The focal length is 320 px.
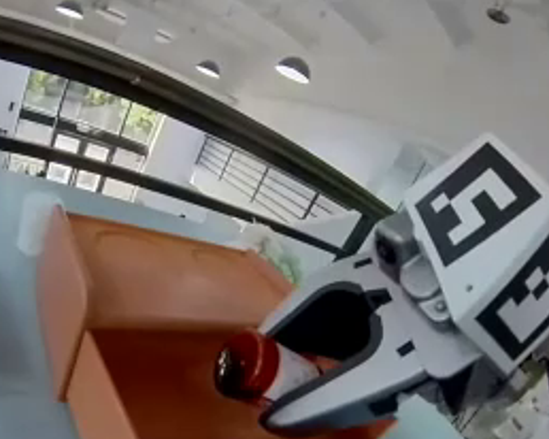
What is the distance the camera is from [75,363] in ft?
0.468

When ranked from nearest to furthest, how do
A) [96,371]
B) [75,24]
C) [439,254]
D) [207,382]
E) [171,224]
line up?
[96,371] → [439,254] → [207,382] → [171,224] → [75,24]

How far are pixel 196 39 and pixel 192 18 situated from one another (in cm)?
36.4

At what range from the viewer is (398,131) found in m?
4.842

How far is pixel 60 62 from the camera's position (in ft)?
1.643

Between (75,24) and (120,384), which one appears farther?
(75,24)

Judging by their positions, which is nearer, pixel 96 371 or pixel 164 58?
pixel 96 371

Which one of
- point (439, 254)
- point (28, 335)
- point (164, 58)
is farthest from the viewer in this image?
point (164, 58)

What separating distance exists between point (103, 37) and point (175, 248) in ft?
19.028

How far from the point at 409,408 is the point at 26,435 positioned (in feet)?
1.627

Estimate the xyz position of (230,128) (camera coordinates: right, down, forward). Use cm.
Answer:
(-9.7, -21.7, 77.5)

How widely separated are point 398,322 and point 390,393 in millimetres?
38

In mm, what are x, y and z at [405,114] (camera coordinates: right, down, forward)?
(1857, -1497, 4691)

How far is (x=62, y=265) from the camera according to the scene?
7.05 inches

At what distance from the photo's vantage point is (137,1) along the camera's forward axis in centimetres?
437.3

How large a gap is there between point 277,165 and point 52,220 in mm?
740

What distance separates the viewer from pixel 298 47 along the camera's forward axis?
5.031 metres

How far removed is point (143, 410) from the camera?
0.564ft

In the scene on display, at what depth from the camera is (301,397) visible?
16.7 cm

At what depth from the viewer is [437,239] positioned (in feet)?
0.516

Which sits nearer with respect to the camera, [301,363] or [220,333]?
[301,363]

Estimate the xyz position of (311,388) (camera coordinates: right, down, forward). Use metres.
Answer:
(0.025, 0.093, 0.168)

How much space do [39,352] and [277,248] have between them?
1.419 ft
